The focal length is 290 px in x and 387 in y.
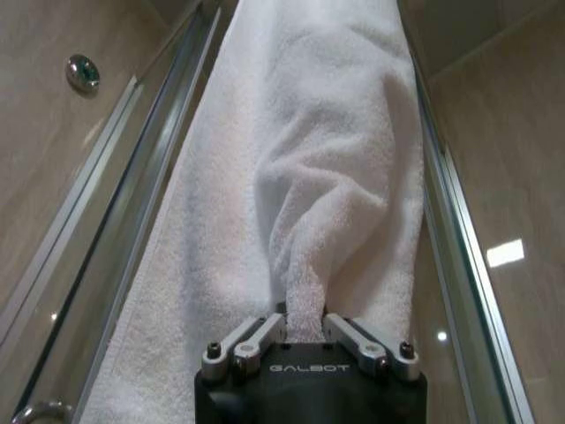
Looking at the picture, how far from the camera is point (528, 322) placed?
757mm

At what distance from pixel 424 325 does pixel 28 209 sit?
44.31 inches

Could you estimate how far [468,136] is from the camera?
112.2 centimetres

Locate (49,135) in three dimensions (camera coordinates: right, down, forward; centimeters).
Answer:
(-65.9, -16.9, 79.7)

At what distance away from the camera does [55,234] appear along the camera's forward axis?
72.2cm

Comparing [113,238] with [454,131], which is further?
[454,131]

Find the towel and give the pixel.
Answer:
[308,176]

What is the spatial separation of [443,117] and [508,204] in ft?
1.441

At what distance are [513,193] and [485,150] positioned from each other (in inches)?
6.99

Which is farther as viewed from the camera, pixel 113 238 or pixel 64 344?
pixel 113 238

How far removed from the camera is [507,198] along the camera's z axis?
927mm

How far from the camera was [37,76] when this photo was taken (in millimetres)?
815

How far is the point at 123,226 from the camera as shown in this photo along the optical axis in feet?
1.541

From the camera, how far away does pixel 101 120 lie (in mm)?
932

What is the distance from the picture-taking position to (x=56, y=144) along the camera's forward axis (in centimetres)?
80.5

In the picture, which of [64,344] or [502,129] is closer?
[64,344]

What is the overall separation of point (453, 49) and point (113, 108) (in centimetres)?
138.7

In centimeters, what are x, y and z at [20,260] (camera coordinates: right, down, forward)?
(-62.9, 7.8, 67.8)
